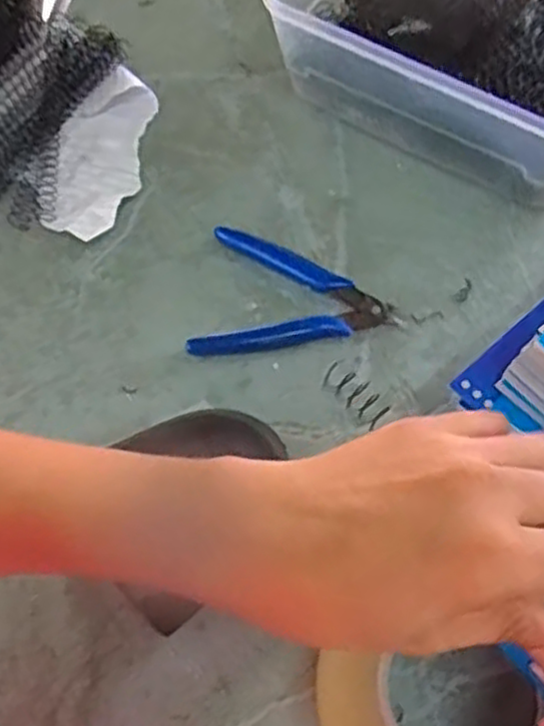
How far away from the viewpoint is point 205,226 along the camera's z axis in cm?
49.7

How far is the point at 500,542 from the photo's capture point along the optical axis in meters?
0.194

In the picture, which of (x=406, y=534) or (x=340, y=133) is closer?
(x=406, y=534)

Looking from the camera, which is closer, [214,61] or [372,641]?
[372,641]

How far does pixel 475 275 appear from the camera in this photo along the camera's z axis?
0.461 m

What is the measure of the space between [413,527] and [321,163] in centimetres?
36.5

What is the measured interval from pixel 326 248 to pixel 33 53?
256mm

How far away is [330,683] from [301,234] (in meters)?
0.285

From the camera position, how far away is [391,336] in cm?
43.8

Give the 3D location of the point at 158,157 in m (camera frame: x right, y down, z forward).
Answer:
(-0.073, -0.132, 0.526)

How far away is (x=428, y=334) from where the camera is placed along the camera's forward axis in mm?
438

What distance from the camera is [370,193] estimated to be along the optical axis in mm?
506

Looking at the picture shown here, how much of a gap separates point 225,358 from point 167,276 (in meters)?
0.072

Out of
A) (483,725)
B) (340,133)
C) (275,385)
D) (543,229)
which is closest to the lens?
(483,725)

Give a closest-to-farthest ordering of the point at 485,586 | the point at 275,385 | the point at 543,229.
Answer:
the point at 485,586, the point at 275,385, the point at 543,229

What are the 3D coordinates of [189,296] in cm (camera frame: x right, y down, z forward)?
(-4.8, -3.9, 47.0)

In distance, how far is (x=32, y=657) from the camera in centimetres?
36.3

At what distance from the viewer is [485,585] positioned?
194 millimetres

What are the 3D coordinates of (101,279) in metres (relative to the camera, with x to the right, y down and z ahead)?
(-0.102, -0.049, 0.477)

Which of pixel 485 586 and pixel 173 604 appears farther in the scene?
pixel 173 604

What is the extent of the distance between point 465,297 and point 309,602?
290 mm

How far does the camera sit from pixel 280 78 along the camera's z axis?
0.563 metres

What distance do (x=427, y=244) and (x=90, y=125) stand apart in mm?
240
